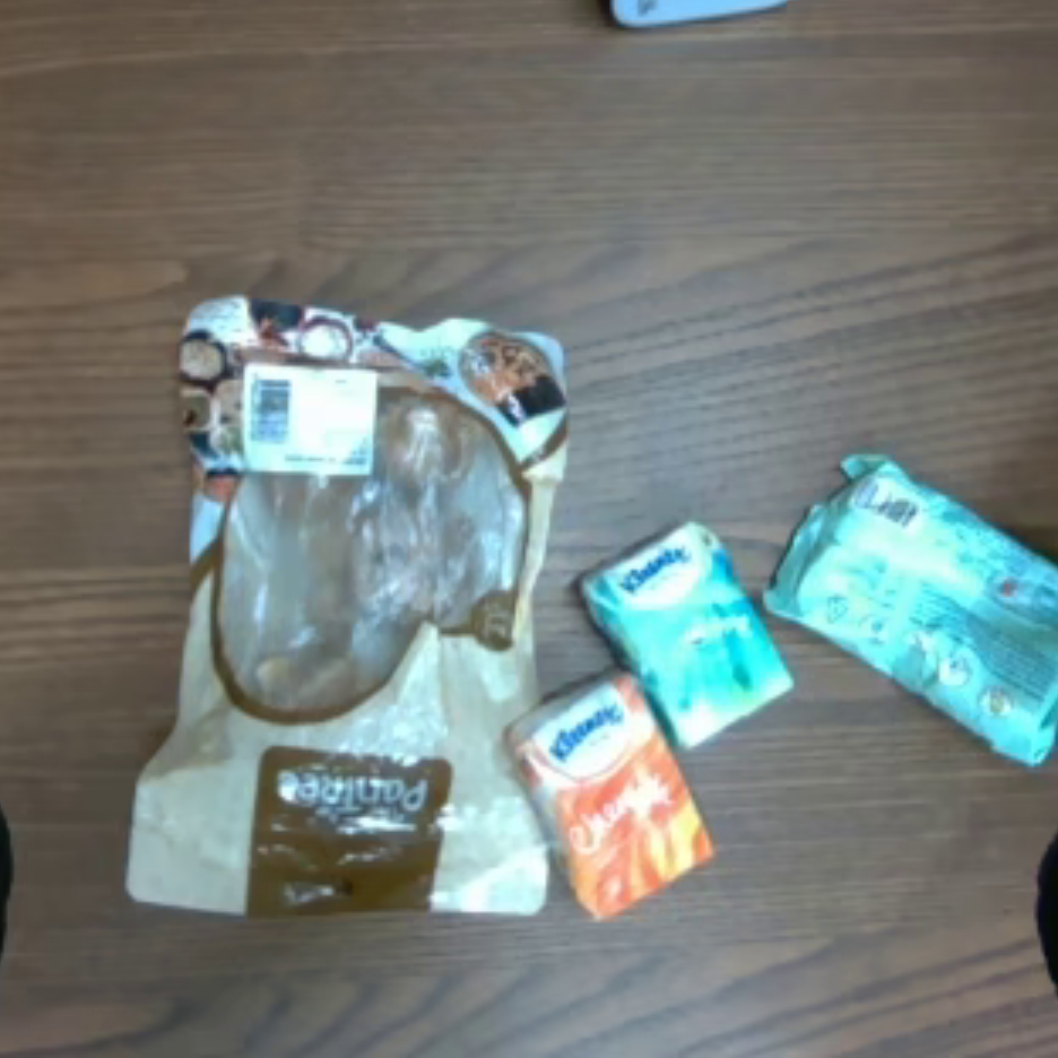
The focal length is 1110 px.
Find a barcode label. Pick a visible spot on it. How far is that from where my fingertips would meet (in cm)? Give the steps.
Where the fingertips would meet: pixel (510, 840), depth ≈ 9.5 cm
Barcode label: pixel (306, 401), depth ≈ 41.0 cm
Forward = object depth − fingertip depth = 41.0 − 9.5 = 31.5 cm
Right of the fingertips ≈ -7.9 cm
Down from the fingertips ≈ -5.2 cm
Straight-line distance = √(forward² + right² + down²) = √(31.5² + (-7.9)² + (-5.2)²) = 32.9 cm
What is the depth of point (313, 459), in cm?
40.9
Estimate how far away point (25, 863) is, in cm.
41.2
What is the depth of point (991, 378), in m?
0.47
